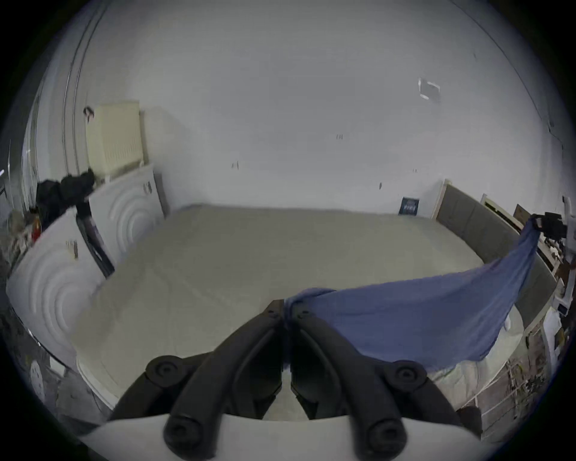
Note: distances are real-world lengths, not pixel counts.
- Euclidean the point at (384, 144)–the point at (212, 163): 1127 millimetres
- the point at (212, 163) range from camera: 994 millimetres
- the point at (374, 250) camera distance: 722 millimetres
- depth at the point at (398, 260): 658 millimetres
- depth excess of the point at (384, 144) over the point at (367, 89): 181 millimetres
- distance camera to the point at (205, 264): 605 millimetres
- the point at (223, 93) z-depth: 753 millimetres
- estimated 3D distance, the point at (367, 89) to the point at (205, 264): 1272 millimetres
